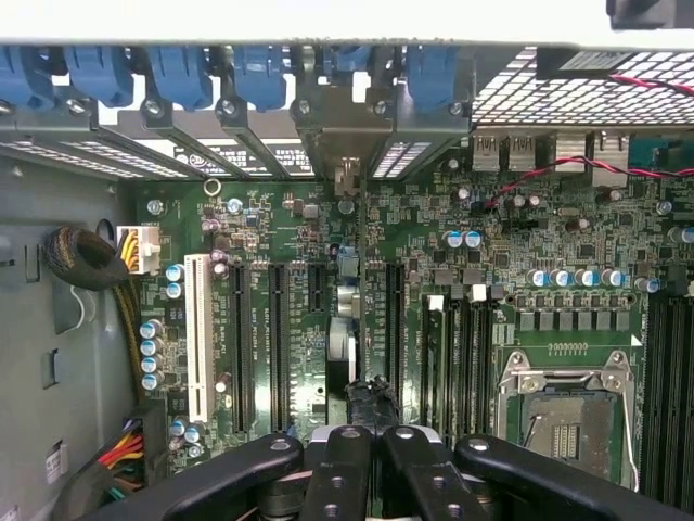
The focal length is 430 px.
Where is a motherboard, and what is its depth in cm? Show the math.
Position in the image: (500, 314)
Edge pixels: (142, 304), (647, 322)
Size in the image = √((647 − 142)² + (322 − 304)²) = 505 px
Actual size ≈ 27.4 cm
Distance from the camera = focal length × actual size ÷ size in the image = 430 × 27.4 ÷ 505 = 23.3 cm
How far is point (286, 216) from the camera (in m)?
0.225
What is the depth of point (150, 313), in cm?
22.6
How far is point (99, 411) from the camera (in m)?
0.202
